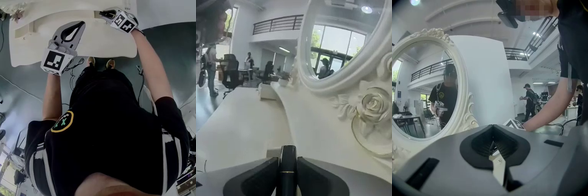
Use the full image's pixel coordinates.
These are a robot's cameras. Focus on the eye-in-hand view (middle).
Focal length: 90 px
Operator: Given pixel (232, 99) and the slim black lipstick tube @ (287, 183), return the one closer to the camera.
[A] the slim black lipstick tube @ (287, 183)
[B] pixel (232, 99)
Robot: [A]
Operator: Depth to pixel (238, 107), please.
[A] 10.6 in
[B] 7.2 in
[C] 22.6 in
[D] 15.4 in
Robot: [D]
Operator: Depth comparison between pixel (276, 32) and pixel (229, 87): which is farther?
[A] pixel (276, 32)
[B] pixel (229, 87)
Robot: [A]
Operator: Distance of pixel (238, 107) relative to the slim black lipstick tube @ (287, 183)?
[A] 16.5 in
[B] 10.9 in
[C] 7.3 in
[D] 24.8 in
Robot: [A]
